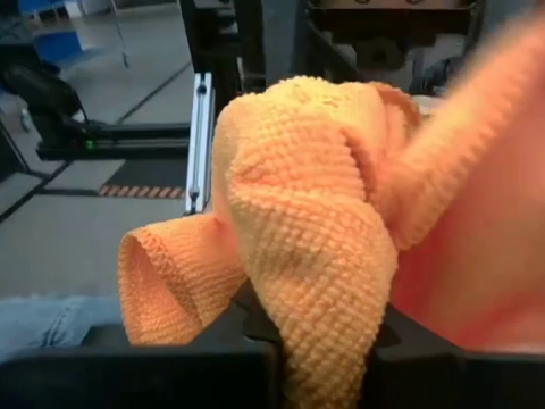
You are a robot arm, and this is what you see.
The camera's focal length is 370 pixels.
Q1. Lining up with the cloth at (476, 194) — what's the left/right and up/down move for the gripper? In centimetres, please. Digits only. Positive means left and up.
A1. (-5.5, 1.9)

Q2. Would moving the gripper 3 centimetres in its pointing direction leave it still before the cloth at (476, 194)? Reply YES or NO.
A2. NO.

